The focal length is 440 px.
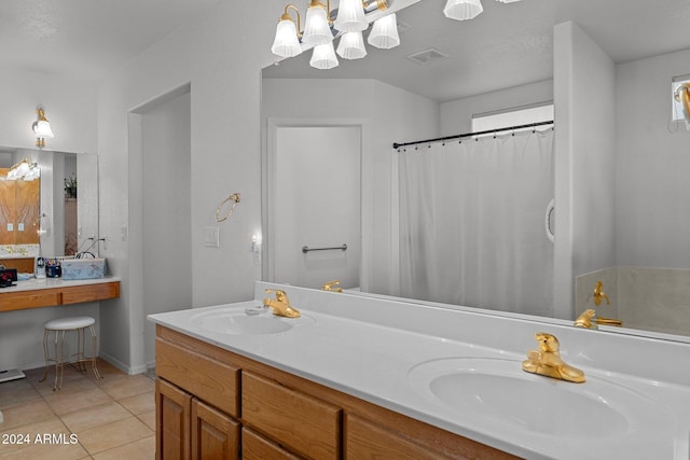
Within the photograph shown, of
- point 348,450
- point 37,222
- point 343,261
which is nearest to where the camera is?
point 348,450

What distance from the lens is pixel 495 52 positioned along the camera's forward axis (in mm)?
1416

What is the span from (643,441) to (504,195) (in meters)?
0.77

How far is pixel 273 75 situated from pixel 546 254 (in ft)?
4.97

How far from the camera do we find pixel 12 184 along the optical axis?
3.60m

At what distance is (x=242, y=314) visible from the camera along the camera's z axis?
6.66ft

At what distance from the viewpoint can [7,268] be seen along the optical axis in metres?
3.53

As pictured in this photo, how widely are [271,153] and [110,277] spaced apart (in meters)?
2.49

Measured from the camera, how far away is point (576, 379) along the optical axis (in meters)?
1.07

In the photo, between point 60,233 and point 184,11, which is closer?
point 184,11

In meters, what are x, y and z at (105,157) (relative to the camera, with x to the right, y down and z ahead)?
(-2.16, -0.65, 3.96)

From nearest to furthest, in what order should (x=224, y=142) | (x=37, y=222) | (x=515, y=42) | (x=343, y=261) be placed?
1. (x=515, y=42)
2. (x=343, y=261)
3. (x=224, y=142)
4. (x=37, y=222)

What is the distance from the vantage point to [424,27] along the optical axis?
160 centimetres

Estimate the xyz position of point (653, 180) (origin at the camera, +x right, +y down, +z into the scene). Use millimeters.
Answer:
(791, -127, 1129)

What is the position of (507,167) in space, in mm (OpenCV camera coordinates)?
(503, -194, 1368)

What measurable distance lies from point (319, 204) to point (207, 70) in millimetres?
1258

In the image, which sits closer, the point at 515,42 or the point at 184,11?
the point at 515,42

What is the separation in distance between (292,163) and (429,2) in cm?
92

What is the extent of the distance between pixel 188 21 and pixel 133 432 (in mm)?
2566

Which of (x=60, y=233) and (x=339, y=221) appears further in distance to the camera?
(x=60, y=233)

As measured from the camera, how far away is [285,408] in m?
1.23

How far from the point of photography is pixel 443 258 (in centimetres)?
154

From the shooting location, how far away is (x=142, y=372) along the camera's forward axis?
3.71m
